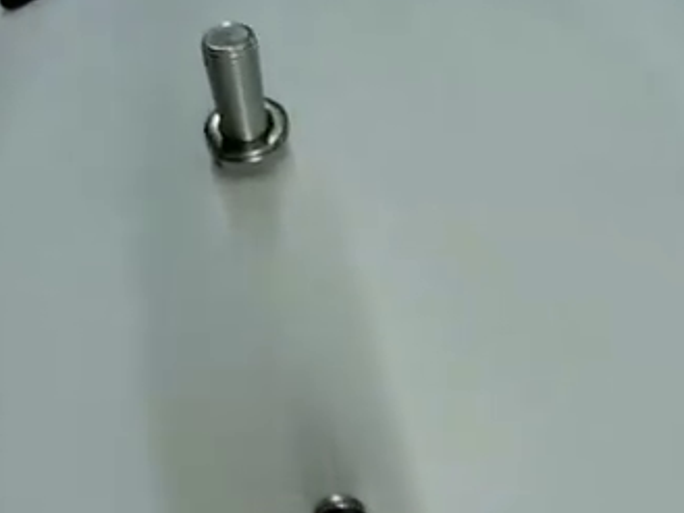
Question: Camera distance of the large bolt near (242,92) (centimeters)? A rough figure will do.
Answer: It's 15 centimeters away.

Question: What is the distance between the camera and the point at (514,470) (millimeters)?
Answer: The depth is 142 millimeters.

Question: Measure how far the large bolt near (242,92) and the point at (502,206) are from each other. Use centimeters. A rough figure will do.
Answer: Just about 12 centimeters.

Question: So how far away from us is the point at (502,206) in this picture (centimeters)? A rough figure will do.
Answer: Estimated at 19 centimeters.

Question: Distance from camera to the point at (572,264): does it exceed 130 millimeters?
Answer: yes

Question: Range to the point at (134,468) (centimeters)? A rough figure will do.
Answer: The point at (134,468) sits about 13 centimeters away.

